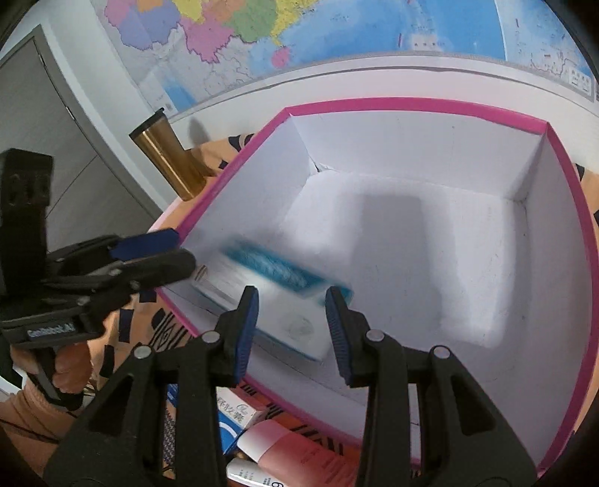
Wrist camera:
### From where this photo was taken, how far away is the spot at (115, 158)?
Approximately 98.9 cm

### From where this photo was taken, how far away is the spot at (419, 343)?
Approximately 14.4 cm

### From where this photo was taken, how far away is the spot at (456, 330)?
Approximately 13.5 cm

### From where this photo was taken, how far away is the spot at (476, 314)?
Approximately 13.2 cm

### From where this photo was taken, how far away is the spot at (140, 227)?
Approximately 121.8 cm

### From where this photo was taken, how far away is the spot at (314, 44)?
Approximately 20.4 cm

